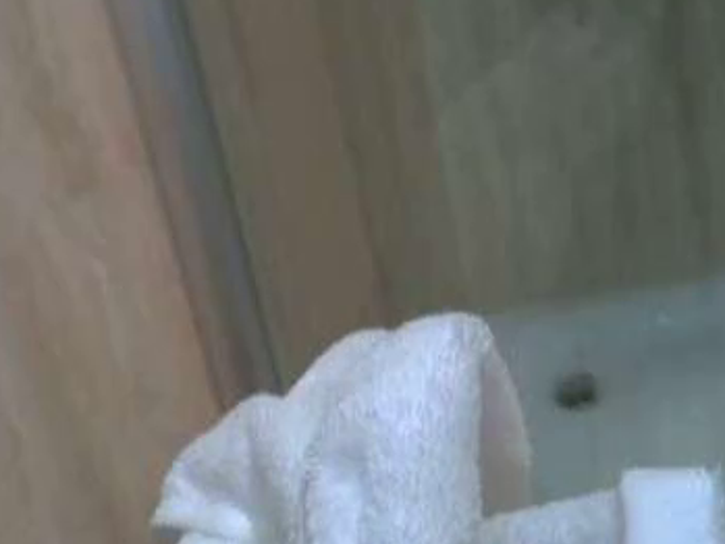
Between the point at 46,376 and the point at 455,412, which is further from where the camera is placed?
the point at 46,376

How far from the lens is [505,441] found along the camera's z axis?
0.20 metres

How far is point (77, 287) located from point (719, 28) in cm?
38.6

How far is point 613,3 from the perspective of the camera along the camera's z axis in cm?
41.0

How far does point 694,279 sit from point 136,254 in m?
0.36

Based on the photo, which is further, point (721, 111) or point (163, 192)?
point (163, 192)

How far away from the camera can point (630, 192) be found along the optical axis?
17.01 inches

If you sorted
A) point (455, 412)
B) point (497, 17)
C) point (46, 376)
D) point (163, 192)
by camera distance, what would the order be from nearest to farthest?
point (455, 412), point (46, 376), point (497, 17), point (163, 192)

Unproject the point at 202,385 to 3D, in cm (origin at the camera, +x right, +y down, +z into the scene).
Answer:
(-12.2, 6.5, 50.6)

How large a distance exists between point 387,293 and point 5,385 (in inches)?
10.21

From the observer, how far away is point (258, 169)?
498mm

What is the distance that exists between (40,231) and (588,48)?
1.089 ft

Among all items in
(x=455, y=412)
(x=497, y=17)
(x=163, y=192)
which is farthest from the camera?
(x=163, y=192)

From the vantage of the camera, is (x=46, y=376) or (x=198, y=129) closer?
(x=46, y=376)

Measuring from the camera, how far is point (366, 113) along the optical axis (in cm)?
46.7

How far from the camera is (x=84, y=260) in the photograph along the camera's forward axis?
41.3 cm

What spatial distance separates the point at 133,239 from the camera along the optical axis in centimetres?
45.7

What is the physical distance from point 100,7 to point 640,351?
39.8cm

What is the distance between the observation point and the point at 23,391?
0.36 meters

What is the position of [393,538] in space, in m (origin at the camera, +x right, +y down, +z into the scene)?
(0.008, 0.049, 0.164)

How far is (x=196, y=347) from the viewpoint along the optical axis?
1.653 feet

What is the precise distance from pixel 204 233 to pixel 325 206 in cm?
9.1

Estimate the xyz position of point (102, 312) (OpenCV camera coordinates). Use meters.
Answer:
(-0.166, 0.019, 0.421)
